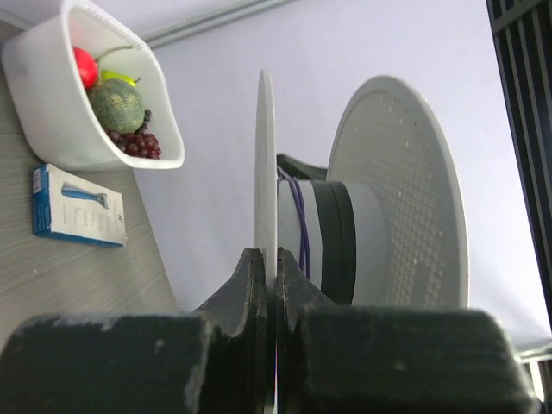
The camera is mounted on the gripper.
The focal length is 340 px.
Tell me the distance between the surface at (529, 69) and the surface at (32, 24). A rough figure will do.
261 cm
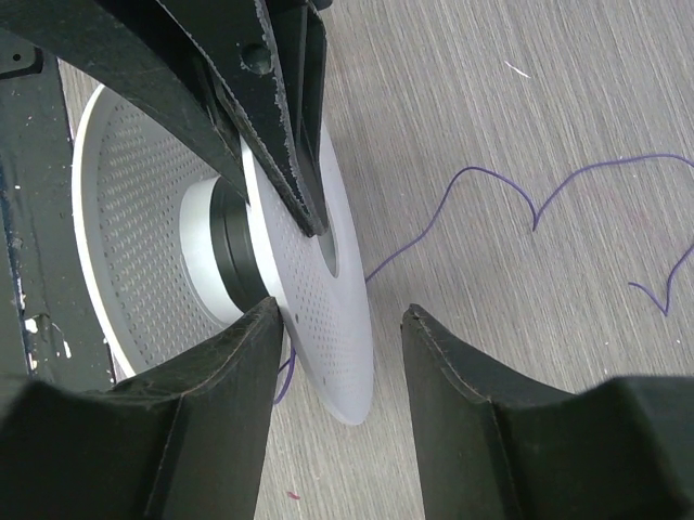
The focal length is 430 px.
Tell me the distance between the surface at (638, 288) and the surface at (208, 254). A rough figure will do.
33 cm
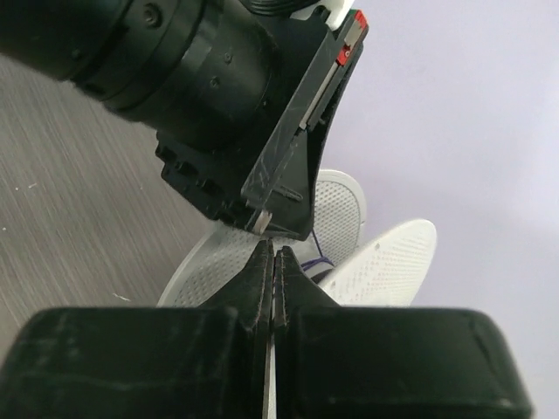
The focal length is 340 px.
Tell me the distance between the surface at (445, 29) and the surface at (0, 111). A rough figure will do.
62 cm
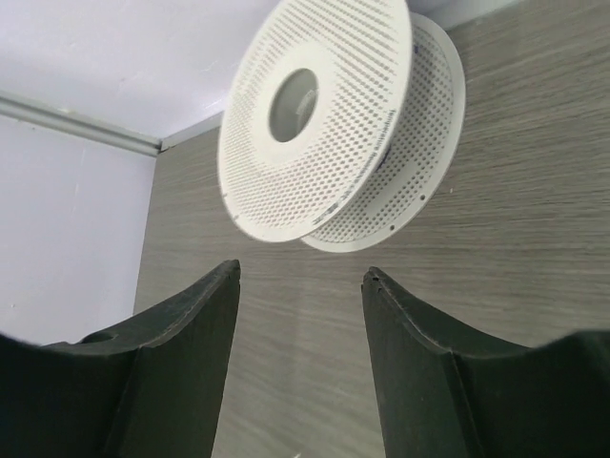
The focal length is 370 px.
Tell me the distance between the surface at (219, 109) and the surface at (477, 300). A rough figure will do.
41 cm
